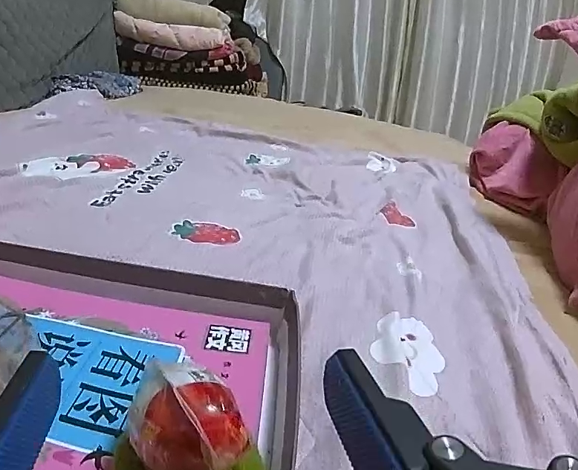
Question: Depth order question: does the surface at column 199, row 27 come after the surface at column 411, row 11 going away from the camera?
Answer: no

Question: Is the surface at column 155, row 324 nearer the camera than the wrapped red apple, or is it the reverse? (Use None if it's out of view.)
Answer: the wrapped red apple

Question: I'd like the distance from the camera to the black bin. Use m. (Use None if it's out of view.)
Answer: None

